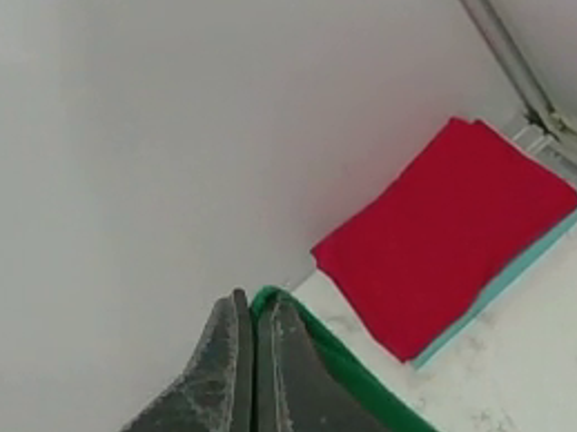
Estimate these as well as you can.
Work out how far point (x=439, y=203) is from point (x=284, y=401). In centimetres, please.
83.3 cm

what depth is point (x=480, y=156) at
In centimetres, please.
92.4 cm

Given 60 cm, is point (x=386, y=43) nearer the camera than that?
no

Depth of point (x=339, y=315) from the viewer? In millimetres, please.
947 mm

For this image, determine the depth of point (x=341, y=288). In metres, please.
0.927 m

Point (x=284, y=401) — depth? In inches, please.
3.9 in

